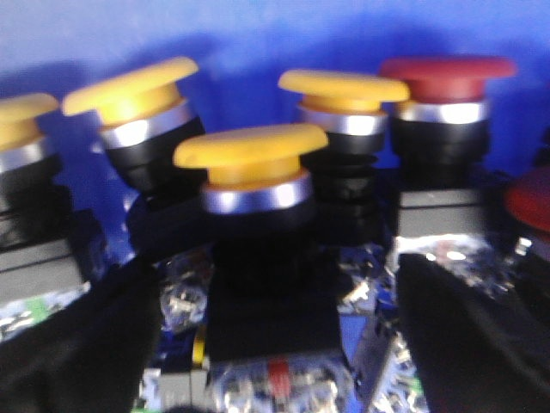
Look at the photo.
Give the pixel coordinates of a red button. (447, 77)
At which pixel can you see a yellow button, and how far away, in cm? (251, 154), 9 cm
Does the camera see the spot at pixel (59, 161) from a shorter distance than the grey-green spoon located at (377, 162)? This image doesn't seem to have a grey-green spoon in it.
Range to the spot at pixel (76, 37)? A rough figure will do. Use a full sentence. From the lens, the spot at pixel (76, 37) is about 13 cm away.
